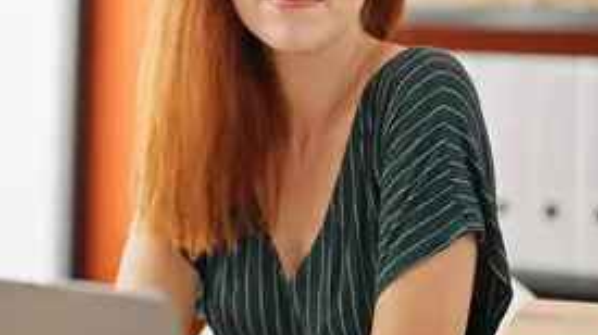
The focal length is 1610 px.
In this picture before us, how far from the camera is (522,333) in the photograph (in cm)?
114

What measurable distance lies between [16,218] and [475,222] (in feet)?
8.05

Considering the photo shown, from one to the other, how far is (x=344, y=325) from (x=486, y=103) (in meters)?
1.56

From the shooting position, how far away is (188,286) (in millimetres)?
1888

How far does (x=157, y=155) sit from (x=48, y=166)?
7.25ft

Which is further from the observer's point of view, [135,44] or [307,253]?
[135,44]

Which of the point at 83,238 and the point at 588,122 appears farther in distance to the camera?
the point at 83,238

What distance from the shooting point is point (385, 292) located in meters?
1.68

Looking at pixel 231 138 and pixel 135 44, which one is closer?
pixel 231 138

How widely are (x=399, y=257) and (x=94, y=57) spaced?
2.50m

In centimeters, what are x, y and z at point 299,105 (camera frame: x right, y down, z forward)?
(0, -7, 190)

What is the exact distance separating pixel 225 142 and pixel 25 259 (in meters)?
2.25

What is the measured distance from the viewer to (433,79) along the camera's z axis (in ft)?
5.88

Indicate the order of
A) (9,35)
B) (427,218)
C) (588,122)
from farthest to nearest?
(9,35)
(588,122)
(427,218)

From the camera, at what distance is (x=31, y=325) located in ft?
3.53

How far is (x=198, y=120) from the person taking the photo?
1855mm

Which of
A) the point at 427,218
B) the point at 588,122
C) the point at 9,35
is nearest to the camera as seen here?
the point at 427,218

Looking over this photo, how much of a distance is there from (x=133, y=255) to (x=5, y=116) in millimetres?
2106

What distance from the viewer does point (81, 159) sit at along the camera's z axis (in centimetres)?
410

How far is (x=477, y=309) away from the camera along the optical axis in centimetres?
181

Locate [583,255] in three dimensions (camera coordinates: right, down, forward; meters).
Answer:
(0.57, 0.18, 3.27)

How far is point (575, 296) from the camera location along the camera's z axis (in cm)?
334

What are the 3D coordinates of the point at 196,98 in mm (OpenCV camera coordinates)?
(-119, -79, 1865)
